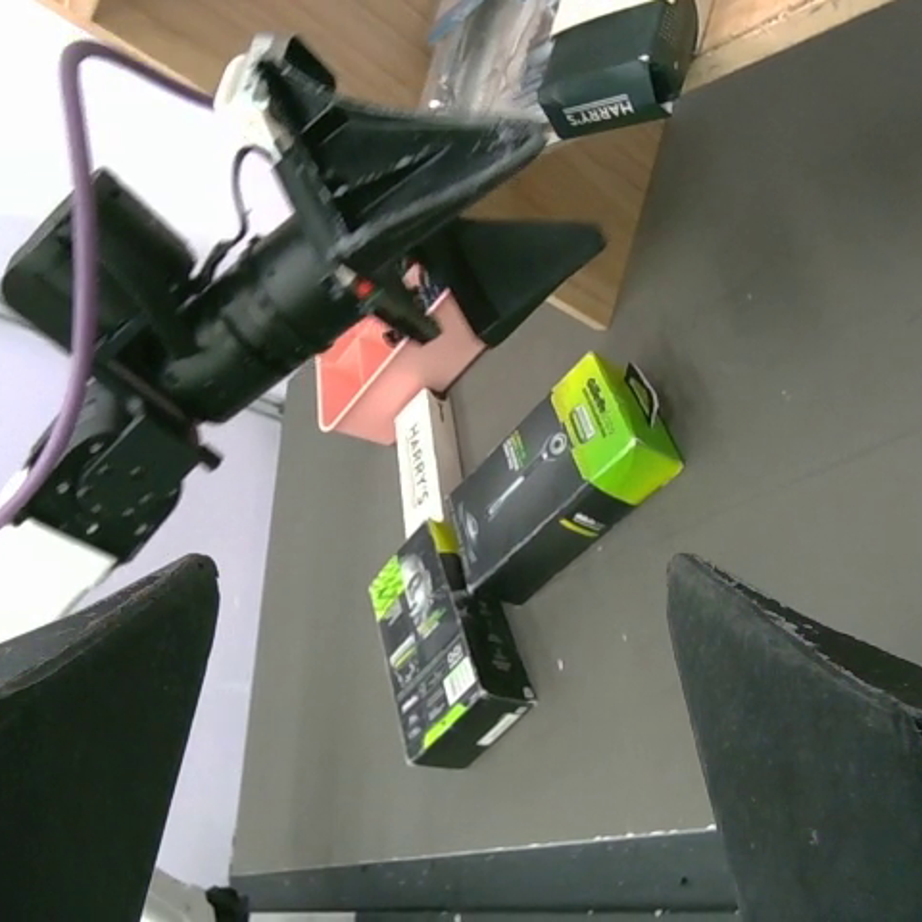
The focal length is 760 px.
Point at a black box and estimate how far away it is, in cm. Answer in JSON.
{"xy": [619, 66], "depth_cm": 28.8}
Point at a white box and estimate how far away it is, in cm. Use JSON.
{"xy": [427, 446], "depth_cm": 74.0}
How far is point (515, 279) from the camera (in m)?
0.361
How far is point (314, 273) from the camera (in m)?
0.328
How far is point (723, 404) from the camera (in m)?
0.510
